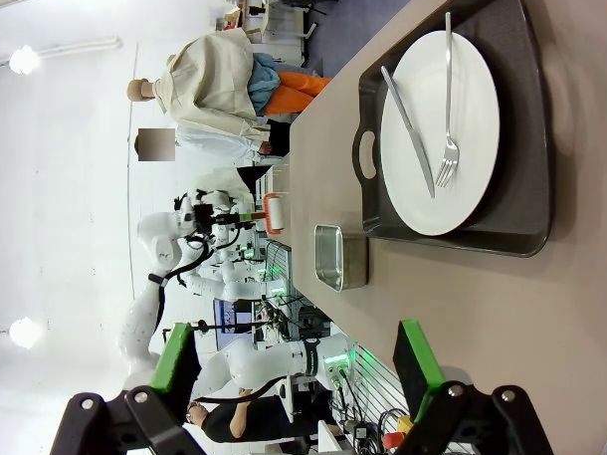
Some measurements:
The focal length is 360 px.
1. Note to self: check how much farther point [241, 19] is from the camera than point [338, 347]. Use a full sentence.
From the viewpoint, point [241, 19] is farther than point [338, 347] by approximately 7.2 ft.
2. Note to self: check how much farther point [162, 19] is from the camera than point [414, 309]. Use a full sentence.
From the viewpoint, point [162, 19] is farther than point [414, 309] by approximately 9.4 ft.
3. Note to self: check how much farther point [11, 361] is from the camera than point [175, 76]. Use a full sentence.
From the viewpoint, point [11, 361] is farther than point [175, 76] by approximately 3.8 ft.
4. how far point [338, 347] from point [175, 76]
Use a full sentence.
Going straight from point [338, 347] to point [175, 76] covers 5.4 ft.
